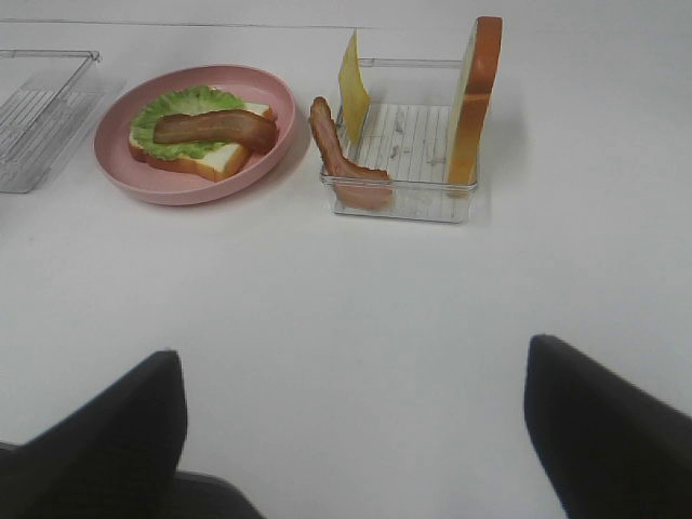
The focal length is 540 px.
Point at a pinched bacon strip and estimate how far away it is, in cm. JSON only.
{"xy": [241, 127], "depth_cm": 53.4}
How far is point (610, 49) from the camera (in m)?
0.632
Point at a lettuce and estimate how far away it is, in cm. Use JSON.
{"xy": [196, 100], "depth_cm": 58.0}
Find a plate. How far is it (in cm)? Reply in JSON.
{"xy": [149, 184], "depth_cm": 52.8}
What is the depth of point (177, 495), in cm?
34.2
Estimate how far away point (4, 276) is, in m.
0.471
